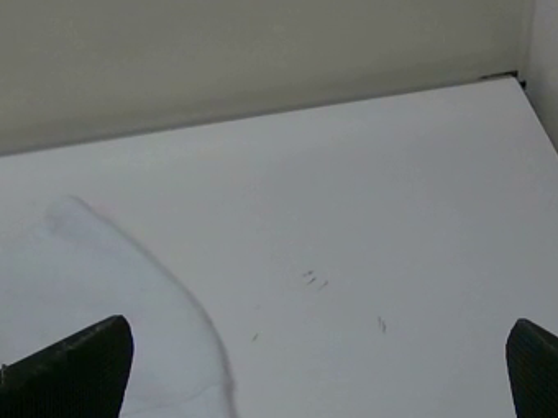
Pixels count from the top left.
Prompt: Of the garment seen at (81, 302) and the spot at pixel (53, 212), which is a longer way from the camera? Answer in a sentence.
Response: Checking the garment seen at (81, 302) against the spot at pixel (53, 212), the farther from the camera turns out to be the spot at pixel (53, 212).

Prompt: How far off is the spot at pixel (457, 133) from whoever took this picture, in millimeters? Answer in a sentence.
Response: The z-distance from the camera to the spot at pixel (457, 133) is 757 mm.

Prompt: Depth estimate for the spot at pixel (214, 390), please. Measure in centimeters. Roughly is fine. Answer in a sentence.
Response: In camera coordinates, the spot at pixel (214, 390) has a depth of 56 cm.

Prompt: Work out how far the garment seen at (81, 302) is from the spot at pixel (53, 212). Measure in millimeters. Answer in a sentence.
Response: In the real scene, the garment seen at (81, 302) and the spot at pixel (53, 212) are separated by 155 mm, point to point.

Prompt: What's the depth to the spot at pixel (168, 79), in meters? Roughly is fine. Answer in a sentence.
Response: In this image, the depth of the spot at pixel (168, 79) is roughly 0.83 m.

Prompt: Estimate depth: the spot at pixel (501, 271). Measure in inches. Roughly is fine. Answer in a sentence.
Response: Relative to the camera, the spot at pixel (501, 271) sits at a depth of 24 in.

